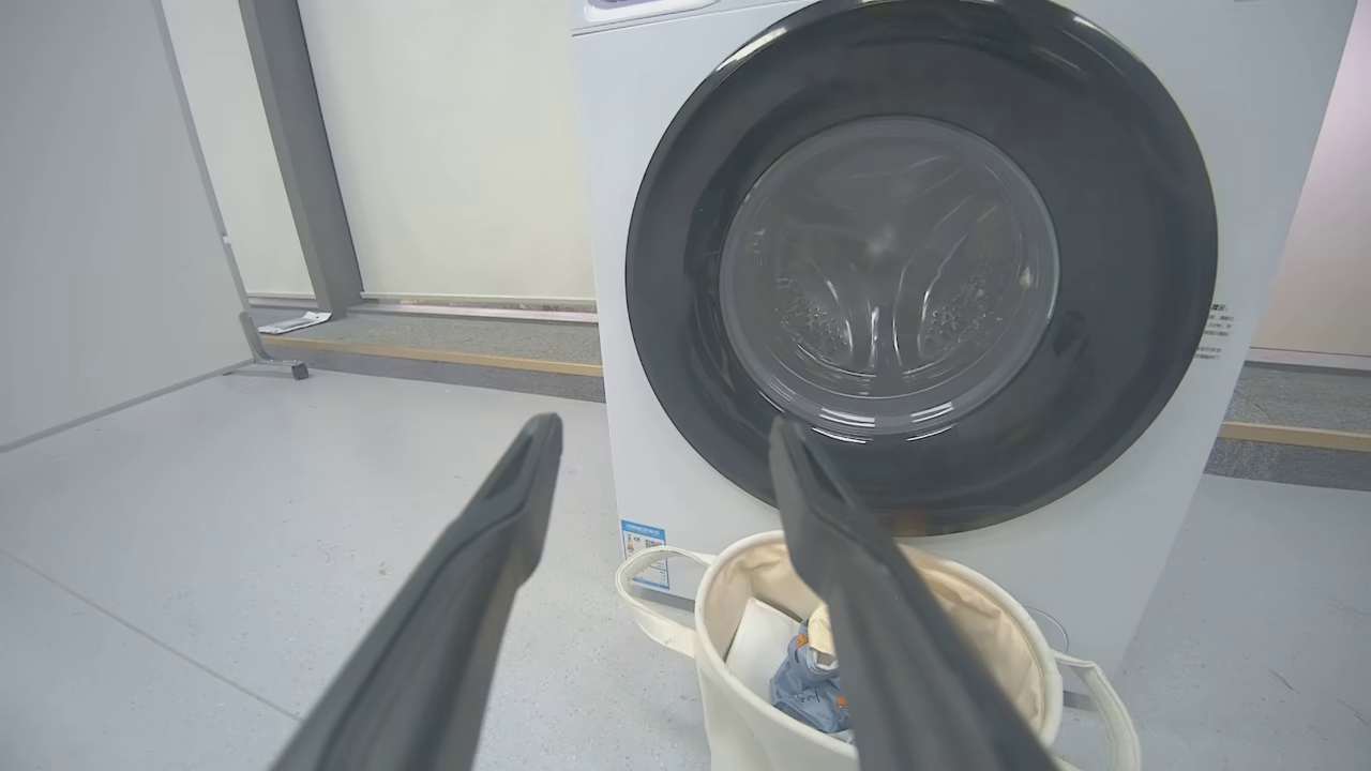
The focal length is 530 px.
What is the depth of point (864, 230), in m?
0.51
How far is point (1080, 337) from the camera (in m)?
0.43
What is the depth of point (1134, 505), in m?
0.49
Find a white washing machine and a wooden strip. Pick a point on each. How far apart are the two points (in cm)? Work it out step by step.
White washing machine: at (945, 196), depth: about 45.9 cm
Wooden strip: at (454, 357), depth: about 161.0 cm
Difference across the image: about 94.2 cm
Depth difference = 161.0 - 45.9 = 115.1 cm
Distance = sqrt(difference across the image^2 + depth difference^2) = sqrt(94.2^2 + 115.1^2) = 148.7 cm
